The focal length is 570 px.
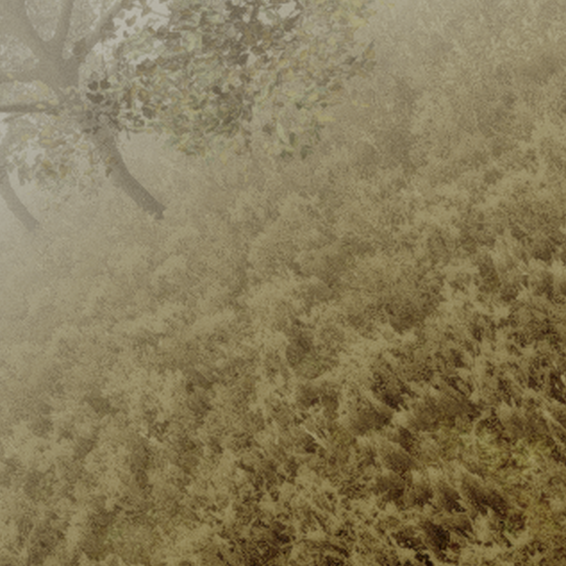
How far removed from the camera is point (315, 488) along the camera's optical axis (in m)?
4.13

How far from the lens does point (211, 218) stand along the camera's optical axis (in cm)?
887

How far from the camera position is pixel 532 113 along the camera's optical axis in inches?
250

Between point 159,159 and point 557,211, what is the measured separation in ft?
33.9

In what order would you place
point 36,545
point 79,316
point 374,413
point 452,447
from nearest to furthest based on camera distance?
1. point 452,447
2. point 374,413
3. point 36,545
4. point 79,316

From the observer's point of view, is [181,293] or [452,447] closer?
[452,447]

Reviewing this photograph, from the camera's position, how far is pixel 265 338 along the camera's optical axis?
18.3 ft

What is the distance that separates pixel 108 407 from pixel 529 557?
505 centimetres

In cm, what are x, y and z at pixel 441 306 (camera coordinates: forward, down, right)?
(476, 15, 116)

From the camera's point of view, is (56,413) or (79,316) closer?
(56,413)

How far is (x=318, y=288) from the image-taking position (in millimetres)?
6397

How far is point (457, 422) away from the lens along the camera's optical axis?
4486 millimetres

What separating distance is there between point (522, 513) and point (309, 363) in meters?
2.34

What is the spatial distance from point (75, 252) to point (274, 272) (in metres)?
5.84

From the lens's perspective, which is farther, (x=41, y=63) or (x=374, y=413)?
(x=41, y=63)

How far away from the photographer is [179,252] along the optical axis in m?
9.00

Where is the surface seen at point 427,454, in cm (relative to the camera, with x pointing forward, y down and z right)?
(448, 119, 97)

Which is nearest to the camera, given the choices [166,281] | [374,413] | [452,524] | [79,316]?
[452,524]

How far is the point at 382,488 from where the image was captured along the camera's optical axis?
4.37m

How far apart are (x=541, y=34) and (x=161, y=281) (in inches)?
224

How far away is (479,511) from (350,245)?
12.3 feet

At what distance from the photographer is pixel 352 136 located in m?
7.80

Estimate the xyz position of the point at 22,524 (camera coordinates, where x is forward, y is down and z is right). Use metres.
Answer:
(6.06, 2.61, -2.86)
